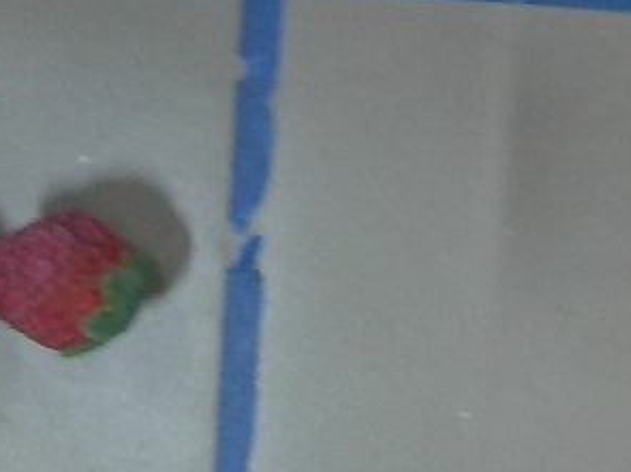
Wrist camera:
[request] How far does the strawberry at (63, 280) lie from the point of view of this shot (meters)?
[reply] 0.214 m
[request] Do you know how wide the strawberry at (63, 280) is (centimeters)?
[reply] 3.4 cm
